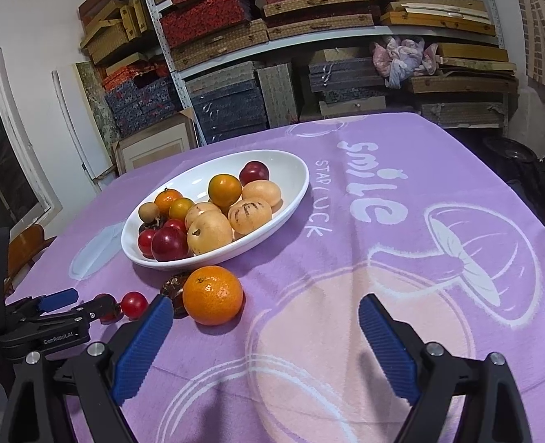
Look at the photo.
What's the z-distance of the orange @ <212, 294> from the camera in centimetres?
around 17.1 centimetres
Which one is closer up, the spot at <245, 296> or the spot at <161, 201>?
the spot at <245, 296>
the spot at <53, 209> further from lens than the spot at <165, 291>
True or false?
true
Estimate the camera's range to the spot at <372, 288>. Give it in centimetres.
around 17.8 centimetres
